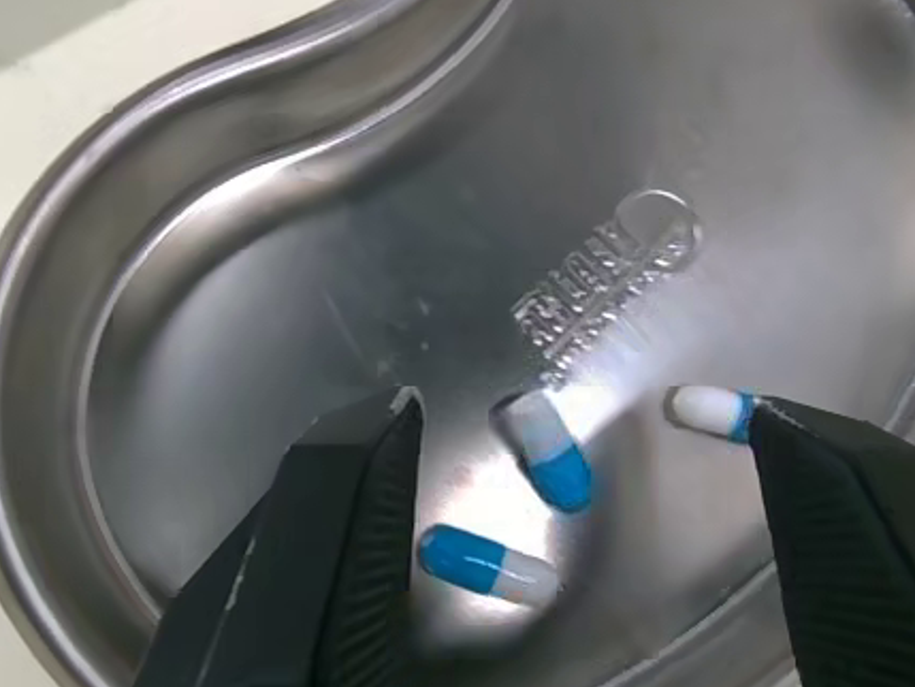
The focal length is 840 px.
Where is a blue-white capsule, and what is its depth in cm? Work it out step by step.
Position in the image: (530, 421)
Endpoints: (514, 397), (581, 511)
Span in pixels = √((581 - 514)² + (511 - 397)²) = 132 px
True span ≈ 1.9 cm
Depth = focal length × true span / span in pixels = 840 × 1.9 / 132 = 12.1 cm
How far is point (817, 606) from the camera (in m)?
0.083
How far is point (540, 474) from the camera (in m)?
0.122
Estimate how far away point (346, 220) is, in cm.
12.2
